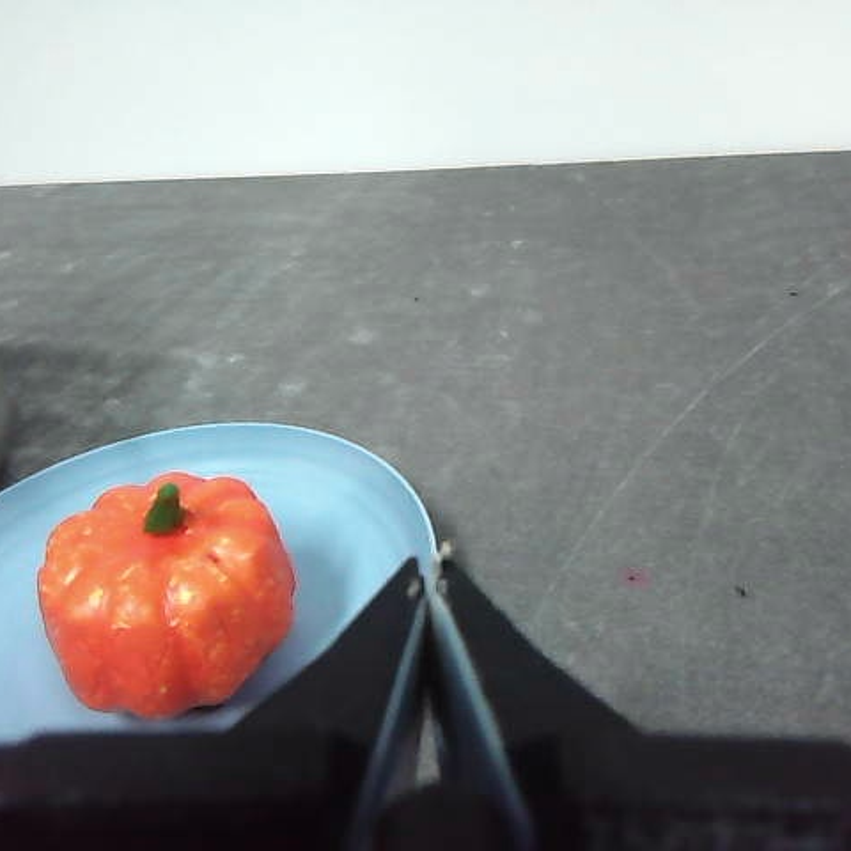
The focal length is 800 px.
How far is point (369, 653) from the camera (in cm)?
9.4
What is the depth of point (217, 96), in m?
0.75
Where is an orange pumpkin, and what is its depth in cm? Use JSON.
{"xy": [163, 584], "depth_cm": 23.2}
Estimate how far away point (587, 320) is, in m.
0.46
